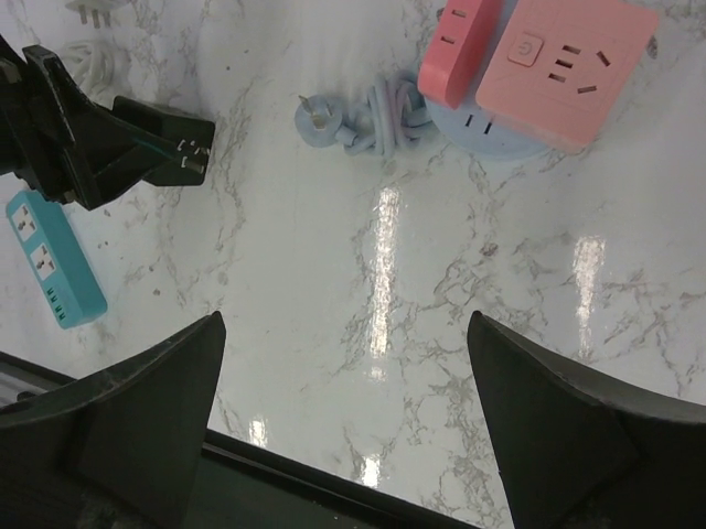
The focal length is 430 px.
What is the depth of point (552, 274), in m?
0.29
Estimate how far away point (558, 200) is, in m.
0.28
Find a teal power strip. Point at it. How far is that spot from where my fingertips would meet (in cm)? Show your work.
Where the fingertips would meet: at (345, 325), depth ≈ 14.9 cm
Teal power strip: at (40, 225), depth ≈ 46.9 cm
Forward = object depth - fingertip depth = 46.9 - 14.9 = 32.0 cm
Right of the fingertips ≈ -34.0 cm
Down from the fingertips ≈ -6.5 cm
Total distance = sqrt(forward^2 + right^2 + down^2) = sqrt(32.0^2 + (-34.0)^2 + (-6.5)^2) = 47.1 cm
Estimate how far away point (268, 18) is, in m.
0.35
